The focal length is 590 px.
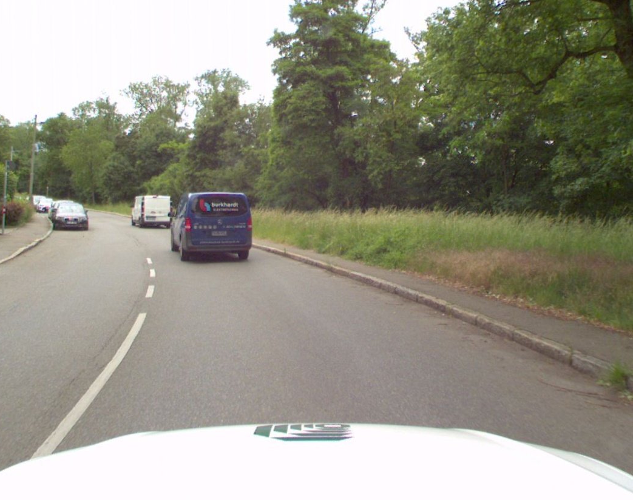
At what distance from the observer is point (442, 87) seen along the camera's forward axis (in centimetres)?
1383

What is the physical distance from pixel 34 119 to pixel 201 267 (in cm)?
3195

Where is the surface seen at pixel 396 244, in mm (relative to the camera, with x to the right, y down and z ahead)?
(1892, -163, 14199)

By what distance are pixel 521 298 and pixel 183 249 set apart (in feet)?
31.4

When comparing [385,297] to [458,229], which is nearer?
[385,297]

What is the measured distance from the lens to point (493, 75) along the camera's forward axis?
13.1 metres

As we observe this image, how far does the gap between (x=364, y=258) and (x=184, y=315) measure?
23.8ft

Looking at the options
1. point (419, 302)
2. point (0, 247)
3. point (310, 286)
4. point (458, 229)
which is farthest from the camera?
point (0, 247)

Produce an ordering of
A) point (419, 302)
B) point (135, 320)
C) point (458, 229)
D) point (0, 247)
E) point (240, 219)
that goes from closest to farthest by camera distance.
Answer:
point (135, 320) → point (419, 302) → point (458, 229) → point (240, 219) → point (0, 247)

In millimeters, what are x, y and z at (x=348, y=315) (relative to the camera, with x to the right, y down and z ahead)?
(428, 882, 8344)

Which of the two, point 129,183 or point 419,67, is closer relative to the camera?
point 419,67

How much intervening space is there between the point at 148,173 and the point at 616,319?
73.7 m

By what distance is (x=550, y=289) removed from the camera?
8.78m

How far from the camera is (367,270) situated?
41.7 ft

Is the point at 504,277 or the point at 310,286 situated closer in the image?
the point at 504,277

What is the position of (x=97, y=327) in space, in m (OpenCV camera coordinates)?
(-2.87, 1.00, 7.70)

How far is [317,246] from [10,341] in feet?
38.5

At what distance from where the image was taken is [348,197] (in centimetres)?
3204

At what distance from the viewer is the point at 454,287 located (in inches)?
407

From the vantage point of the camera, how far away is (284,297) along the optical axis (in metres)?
10.1

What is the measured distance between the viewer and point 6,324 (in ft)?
26.3

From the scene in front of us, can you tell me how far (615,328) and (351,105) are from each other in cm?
2373

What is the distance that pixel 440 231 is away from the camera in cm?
1384
